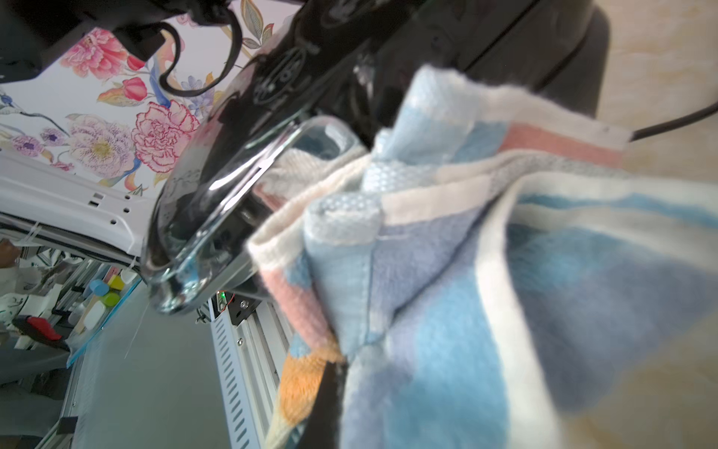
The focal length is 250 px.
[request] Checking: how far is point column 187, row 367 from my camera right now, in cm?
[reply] approx. 40.9 centimeters
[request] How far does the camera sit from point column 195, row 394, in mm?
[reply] approx. 373 millimeters
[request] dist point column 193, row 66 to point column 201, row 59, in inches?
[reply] approx. 0.9 inches
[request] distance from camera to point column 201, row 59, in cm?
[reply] approx. 55.9 centimeters
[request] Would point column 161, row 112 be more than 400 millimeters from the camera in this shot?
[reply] yes
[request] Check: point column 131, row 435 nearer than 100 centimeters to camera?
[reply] yes
